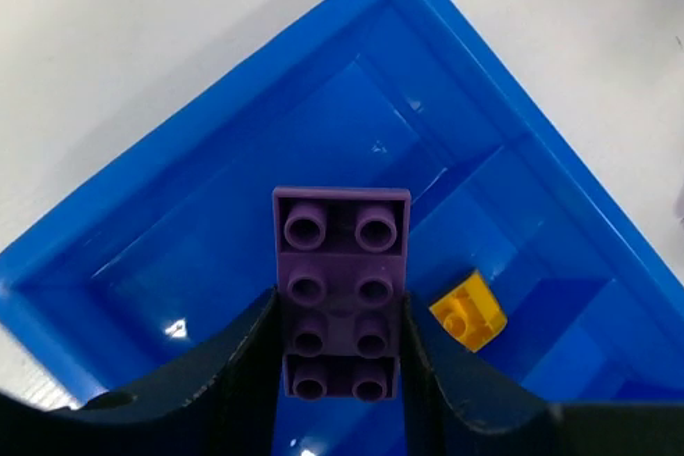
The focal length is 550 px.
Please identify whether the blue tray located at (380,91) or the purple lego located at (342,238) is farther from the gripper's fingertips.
the blue tray

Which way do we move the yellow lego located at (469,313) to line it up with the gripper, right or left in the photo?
left

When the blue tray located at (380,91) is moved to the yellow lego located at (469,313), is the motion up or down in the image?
down

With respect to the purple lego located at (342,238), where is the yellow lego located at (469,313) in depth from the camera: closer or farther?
farther

